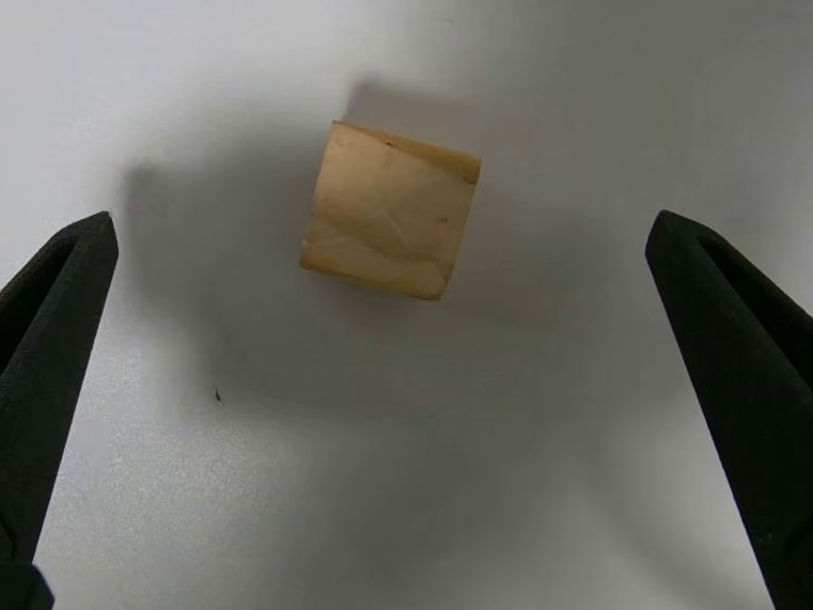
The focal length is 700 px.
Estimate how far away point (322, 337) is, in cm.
14.3
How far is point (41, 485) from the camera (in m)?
0.087
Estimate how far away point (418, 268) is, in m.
0.114
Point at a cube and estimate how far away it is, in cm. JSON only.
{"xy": [390, 210], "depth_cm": 11.4}
